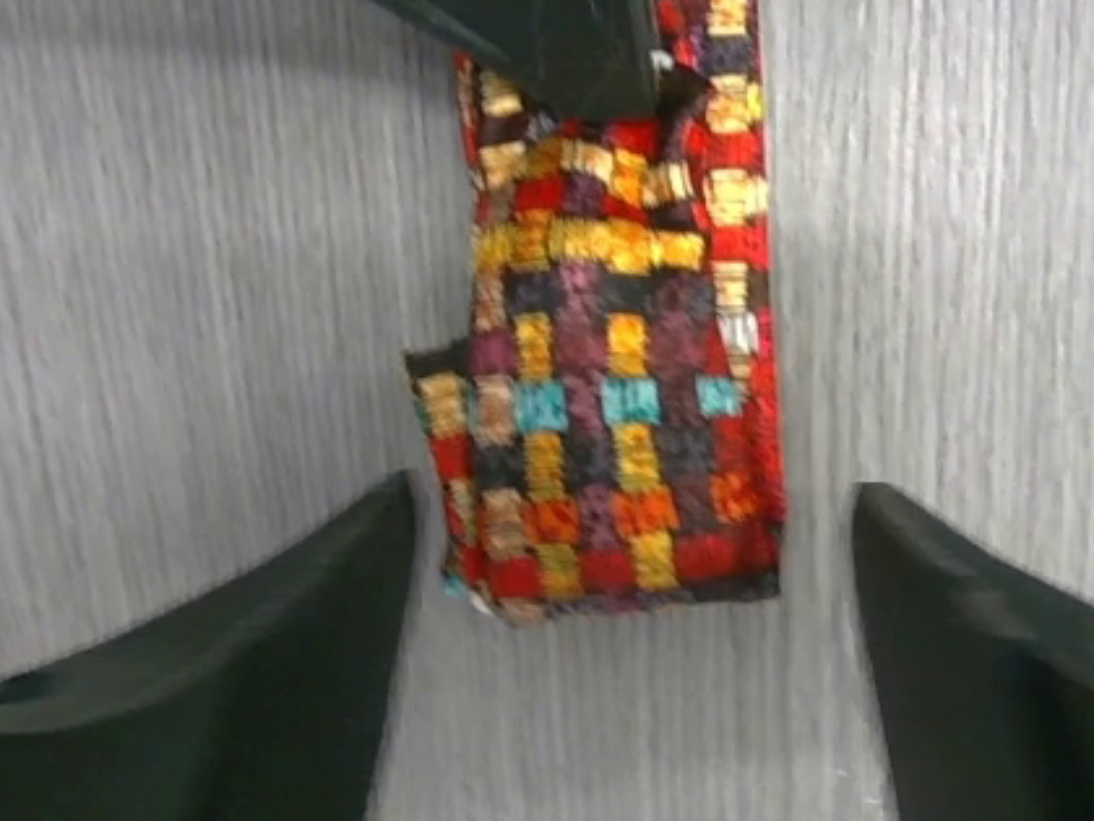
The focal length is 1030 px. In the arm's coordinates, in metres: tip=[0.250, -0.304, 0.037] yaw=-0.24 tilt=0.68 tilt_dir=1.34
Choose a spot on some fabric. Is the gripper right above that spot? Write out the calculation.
Fabric: at (603, 413)
Going straight down, the gripper lands at: (643, 498)
Offset right in the image ≈ -0.005 m
Offset up in the image ≈ 0.015 m
Image right, in the arm's axes = (cos(yaw), sin(yaw)) = (cos(-0.24), sin(-0.24)) = (0.971, -0.238)
Image up, in the arm's axes = (-sin(yaw), cos(yaw)) = (0.238, 0.971)
Move = offset right · image right + offset up · image up = -0.005 · (0.971, -0.238) + 0.015 · (0.238, 0.971) = (-0.001, 0.016) m
Target = tip + move = (0.250, -0.304) + (-0.001, 0.016) = (0.249, -0.288) m
Length of the move = √((-0.001)² + 0.016²) = 0.016 m
Lined up (within 0.02 m)? 0.016 < 0.02, so yes
